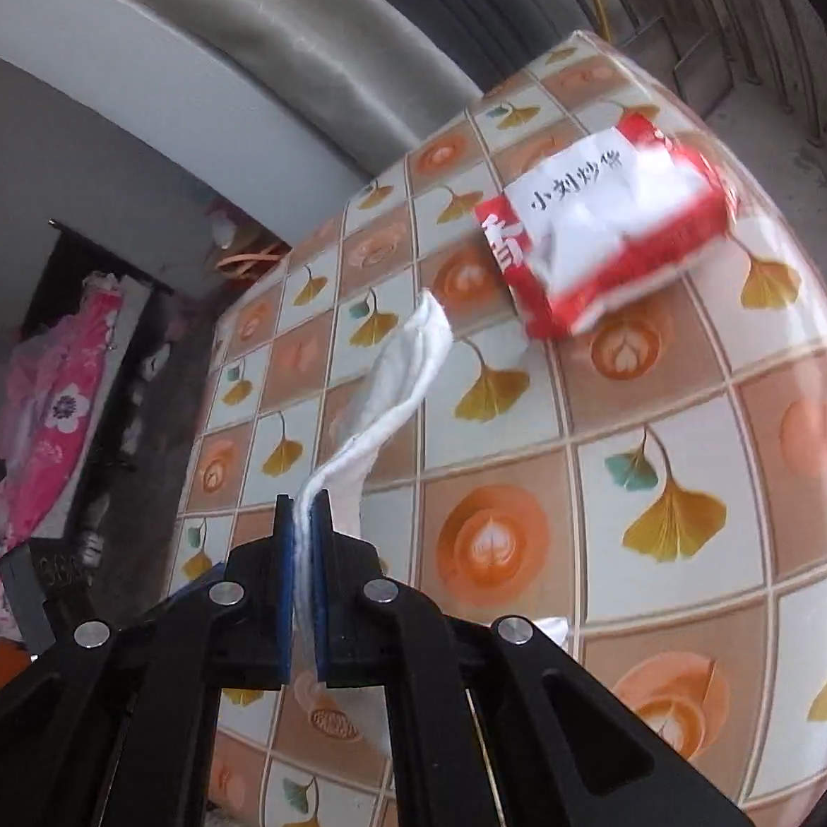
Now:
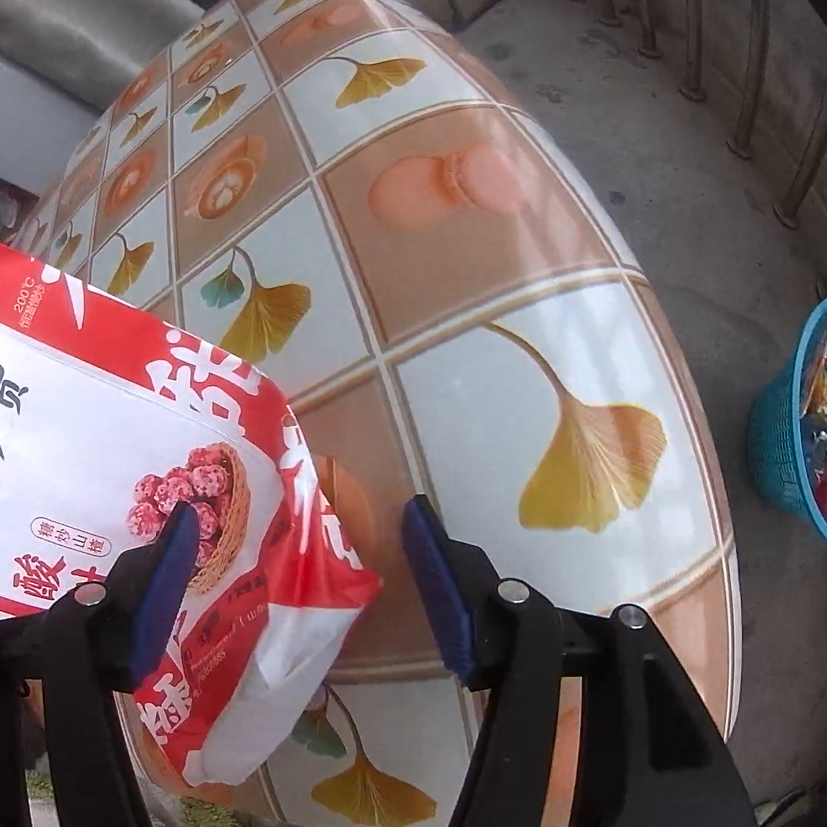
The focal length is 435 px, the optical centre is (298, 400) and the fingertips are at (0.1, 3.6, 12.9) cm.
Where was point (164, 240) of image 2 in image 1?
[546, 379]
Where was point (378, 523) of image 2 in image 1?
[730, 718]
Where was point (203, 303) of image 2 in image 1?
[608, 476]
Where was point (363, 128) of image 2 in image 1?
[771, 345]
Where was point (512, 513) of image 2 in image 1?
[806, 714]
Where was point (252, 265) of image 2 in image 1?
[667, 456]
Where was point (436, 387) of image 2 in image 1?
[797, 619]
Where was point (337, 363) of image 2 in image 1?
[738, 584]
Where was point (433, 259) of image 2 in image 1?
[817, 510]
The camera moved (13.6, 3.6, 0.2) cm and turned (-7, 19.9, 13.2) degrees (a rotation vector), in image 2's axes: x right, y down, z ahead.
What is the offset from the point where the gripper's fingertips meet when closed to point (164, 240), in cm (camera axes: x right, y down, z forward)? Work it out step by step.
Same point in image 1: (546, 379)
Lens distortion: too large to triangulate
Depth by eye ≈ 25.4 cm
Right of the camera ≈ -8.5 cm
Down from the camera ≈ -10.2 cm
From the fingertips = (right, down, depth) − fingertips = (-8.5, -10.2, 25.4) − (0.1, 3.6, 12.9) = (-8.6, -13.8, 12.5) cm
Between the fingers? no
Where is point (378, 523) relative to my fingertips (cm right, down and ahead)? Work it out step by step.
Same point in image 1: (730, 718)
Lens distortion: too large to triangulate
Depth by eye ≈ 13.6 cm
Right of the camera ≈ 2.6 cm
Down from the camera ≈ 4.0 cm
From the fingertips = (right, down, depth) − fingertips = (2.6, 4.0, 13.6) − (0.1, 3.6, 12.9) = (2.5, 0.4, 0.7) cm
Between the fingers? maybe
